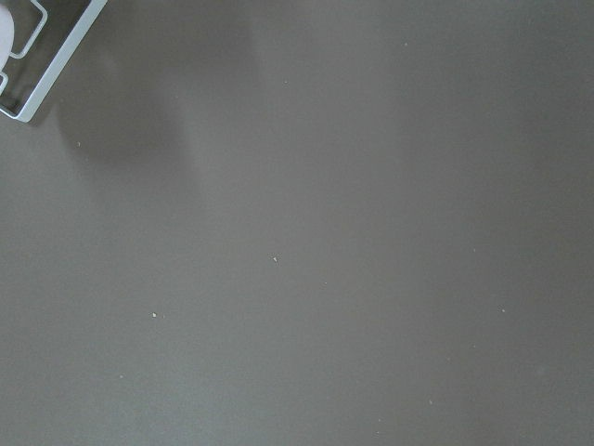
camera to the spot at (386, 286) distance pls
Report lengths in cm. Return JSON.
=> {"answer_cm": 35.0}
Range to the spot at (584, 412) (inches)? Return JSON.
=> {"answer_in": 13.7}
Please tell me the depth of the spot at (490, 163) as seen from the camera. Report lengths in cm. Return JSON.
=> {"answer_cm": 34.5}
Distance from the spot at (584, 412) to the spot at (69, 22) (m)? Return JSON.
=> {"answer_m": 0.523}
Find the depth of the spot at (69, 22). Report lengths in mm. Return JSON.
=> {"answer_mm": 346}
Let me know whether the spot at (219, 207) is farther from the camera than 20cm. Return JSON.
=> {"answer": true}
